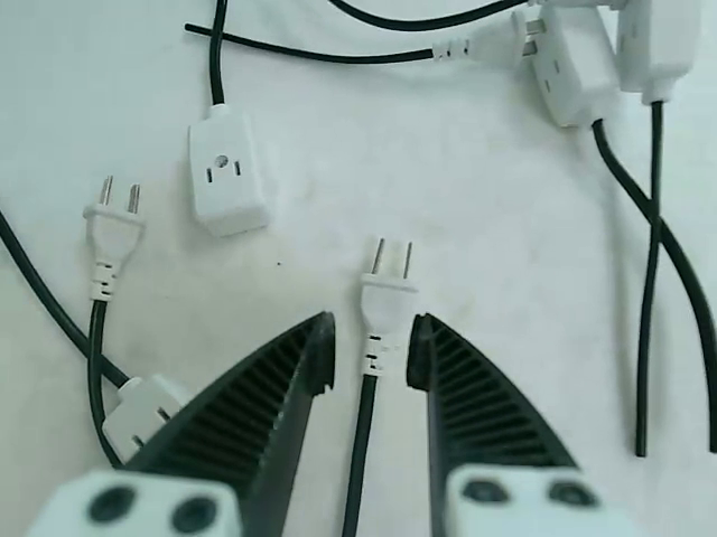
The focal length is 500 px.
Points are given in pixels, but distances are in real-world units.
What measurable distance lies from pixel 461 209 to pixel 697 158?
0.334 ft

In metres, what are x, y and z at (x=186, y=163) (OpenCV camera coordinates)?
(-0.085, -0.049, 0.237)

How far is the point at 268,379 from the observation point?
107mm

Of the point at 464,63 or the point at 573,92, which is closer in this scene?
the point at 573,92

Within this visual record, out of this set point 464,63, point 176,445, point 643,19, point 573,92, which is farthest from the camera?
point 464,63

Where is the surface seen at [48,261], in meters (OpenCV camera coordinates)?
(-0.142, -0.003, 0.224)

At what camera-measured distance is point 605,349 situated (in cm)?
19.2

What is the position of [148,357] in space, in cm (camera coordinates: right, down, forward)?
(-8.9, 3.6, 20.5)

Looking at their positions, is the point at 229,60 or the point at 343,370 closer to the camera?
the point at 343,370

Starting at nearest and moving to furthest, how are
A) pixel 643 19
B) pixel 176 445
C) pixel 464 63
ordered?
pixel 176 445, pixel 643 19, pixel 464 63

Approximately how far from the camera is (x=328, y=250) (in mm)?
215

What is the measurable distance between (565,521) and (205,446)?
58 millimetres

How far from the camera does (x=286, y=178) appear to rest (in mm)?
229

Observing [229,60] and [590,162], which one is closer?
[590,162]

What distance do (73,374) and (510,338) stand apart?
0.576ft

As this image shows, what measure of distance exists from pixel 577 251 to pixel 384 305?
0.08 meters

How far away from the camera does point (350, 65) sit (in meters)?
0.25

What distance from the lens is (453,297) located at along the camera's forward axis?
20.4cm

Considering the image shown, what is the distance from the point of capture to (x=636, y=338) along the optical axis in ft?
0.63

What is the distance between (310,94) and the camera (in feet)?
0.80

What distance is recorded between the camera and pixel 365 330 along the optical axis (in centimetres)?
20.2

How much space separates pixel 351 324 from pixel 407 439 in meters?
0.05
